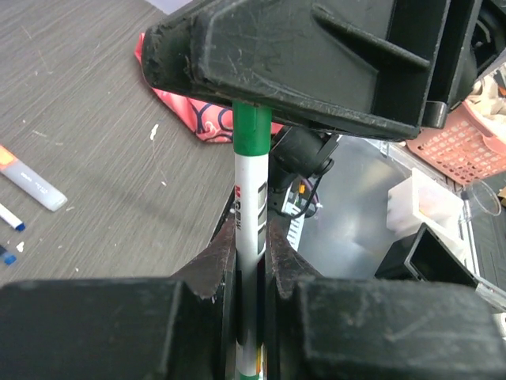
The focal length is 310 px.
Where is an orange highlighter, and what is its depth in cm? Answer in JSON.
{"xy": [14, 169], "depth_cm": 35.8}
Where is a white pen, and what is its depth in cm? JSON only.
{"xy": [13, 221], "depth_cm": 33.9}
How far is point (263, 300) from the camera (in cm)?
10.7
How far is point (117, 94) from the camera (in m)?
0.486
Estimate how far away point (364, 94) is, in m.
0.098
